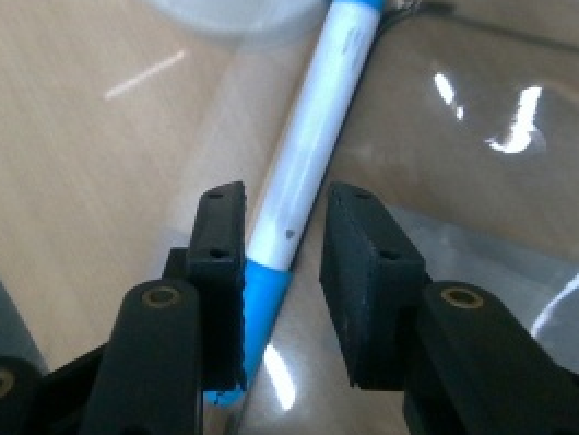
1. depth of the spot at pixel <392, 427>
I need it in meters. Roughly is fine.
~0.16m
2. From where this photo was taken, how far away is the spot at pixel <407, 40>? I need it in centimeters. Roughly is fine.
~15cm
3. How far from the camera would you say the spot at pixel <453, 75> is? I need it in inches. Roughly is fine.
~6in
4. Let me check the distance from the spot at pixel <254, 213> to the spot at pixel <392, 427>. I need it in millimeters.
~82mm
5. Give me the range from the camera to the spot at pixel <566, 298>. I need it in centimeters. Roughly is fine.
~15cm
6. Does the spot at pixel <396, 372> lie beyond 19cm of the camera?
no
